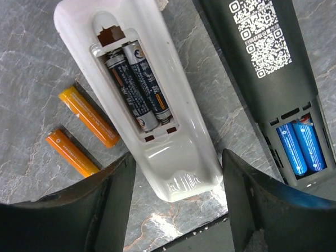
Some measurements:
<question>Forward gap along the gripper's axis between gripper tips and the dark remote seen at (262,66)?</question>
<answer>about 0.7 in</answer>
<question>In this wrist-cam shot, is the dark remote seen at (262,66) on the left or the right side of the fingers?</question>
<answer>right</answer>
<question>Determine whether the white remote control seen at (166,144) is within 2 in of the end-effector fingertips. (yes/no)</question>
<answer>yes</answer>
